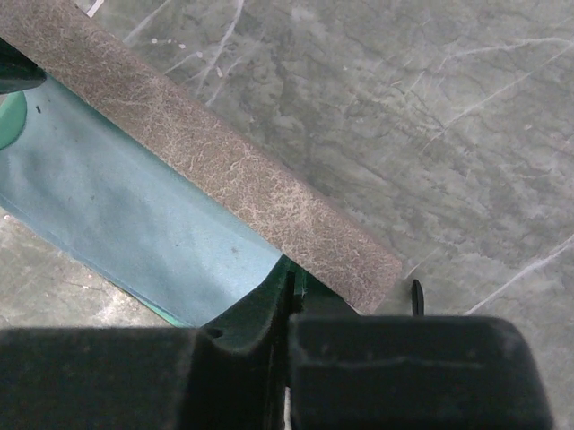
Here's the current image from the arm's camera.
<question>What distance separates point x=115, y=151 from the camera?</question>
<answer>17.2 cm</answer>
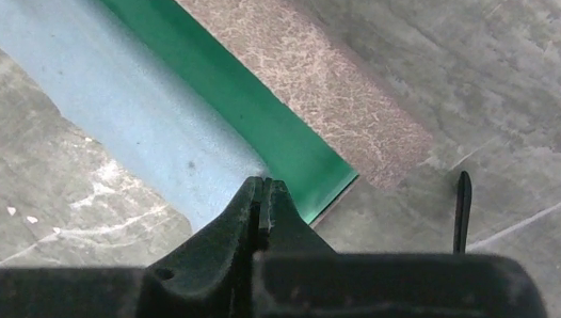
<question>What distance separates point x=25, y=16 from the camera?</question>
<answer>17.4 cm</answer>
